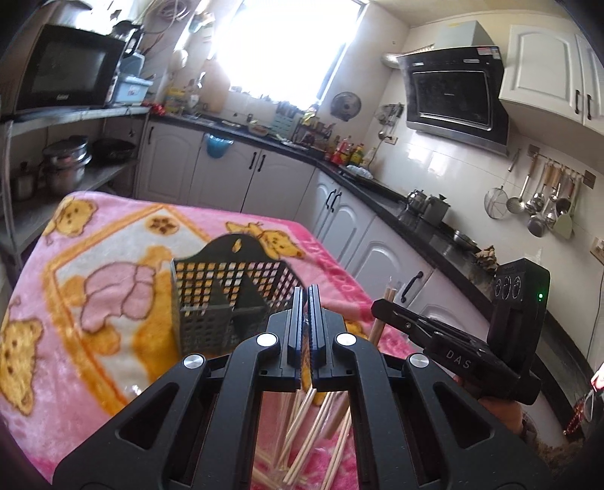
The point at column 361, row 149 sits 74.0 inches from the camera.
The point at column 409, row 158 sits 60.1 inches from the camera.
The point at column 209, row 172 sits 56.9 inches from the camera.
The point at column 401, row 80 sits 66.7 inches from the camera.
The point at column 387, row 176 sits 67.8 inches from the camera.
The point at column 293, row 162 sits 61.8 inches from the camera.
